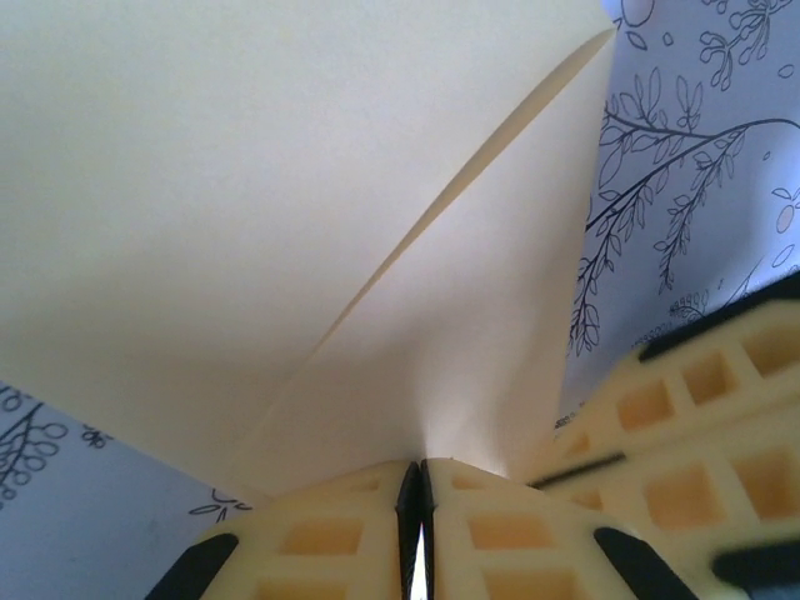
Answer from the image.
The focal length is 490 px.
what in-plane offset gets the end effector aligned with the pale paper at pixel <218, 165> in the wrist cam view
left by 2.5 centimetres, then up by 6.0 centimetres

